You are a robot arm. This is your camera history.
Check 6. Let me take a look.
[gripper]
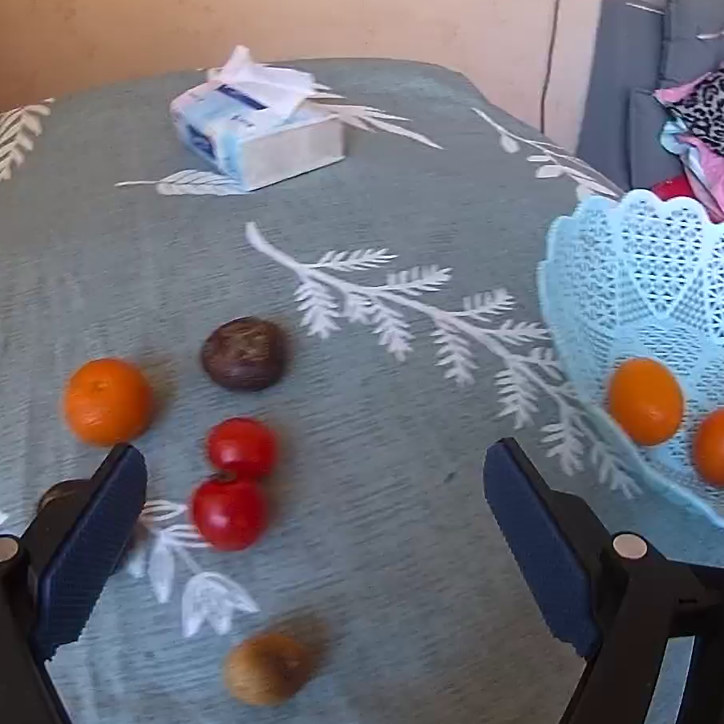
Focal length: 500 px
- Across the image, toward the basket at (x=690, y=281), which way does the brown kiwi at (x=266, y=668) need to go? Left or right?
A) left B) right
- B)
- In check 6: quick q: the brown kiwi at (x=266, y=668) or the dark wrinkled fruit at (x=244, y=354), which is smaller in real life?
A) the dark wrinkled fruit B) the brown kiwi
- B)
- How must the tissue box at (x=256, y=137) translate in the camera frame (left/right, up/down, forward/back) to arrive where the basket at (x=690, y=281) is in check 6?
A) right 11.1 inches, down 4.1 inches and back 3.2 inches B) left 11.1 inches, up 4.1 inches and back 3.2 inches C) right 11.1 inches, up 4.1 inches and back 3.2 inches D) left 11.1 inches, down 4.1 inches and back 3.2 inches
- A)
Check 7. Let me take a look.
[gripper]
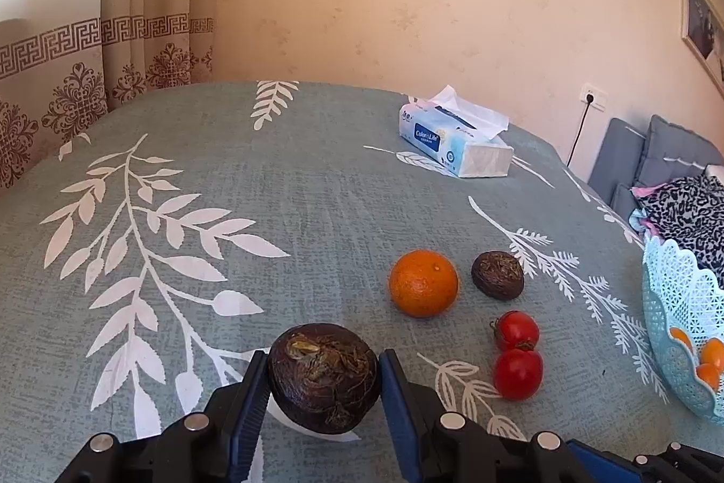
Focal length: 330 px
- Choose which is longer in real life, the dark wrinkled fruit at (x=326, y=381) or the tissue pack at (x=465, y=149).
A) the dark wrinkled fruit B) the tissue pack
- B)
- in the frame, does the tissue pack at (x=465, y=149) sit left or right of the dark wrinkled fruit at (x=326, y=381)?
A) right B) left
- A)
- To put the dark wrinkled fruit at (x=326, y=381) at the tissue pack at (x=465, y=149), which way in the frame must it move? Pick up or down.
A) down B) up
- B)
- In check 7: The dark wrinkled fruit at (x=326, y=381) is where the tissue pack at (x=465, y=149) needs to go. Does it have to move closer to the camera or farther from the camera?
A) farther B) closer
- B)
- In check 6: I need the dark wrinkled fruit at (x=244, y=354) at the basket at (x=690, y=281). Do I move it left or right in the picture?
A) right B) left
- A)
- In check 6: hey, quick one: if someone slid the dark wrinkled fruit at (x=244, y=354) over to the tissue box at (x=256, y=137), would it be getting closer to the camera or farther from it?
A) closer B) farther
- B)
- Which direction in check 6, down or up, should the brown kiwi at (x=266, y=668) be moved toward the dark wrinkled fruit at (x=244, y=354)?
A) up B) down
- A)
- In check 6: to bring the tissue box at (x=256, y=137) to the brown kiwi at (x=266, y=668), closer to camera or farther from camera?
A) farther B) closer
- B)
